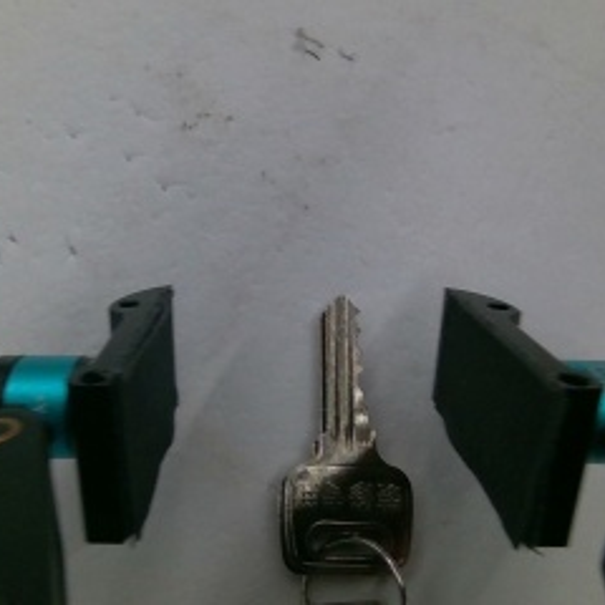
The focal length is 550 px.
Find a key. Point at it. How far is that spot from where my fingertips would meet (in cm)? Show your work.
Where the fingertips would meet: pixel (301, 338), depth ≈ 11.4 cm
Key: pixel (346, 492), depth ≈ 10.6 cm
Forward = object depth - fingertip depth = 10.6 - 11.4 = -0.8 cm
Right of the fingertips ≈ 0.8 cm
Down from the fingertips ≈ 2.9 cm
Straight-line distance = √(forward² + right² + down²) = √((-0.8)² + 0.8² + 2.9²) = 3.1 cm
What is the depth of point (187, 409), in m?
0.12
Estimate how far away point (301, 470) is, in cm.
10.7
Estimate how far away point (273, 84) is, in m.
0.13
